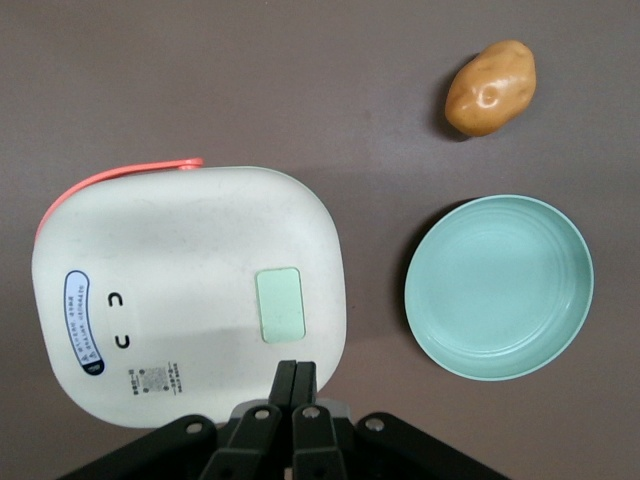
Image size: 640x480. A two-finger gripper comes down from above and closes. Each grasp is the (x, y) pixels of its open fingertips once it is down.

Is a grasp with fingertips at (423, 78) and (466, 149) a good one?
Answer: No

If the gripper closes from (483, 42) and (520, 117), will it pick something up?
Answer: Yes

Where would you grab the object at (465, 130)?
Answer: [[459, 55], [511, 129]]

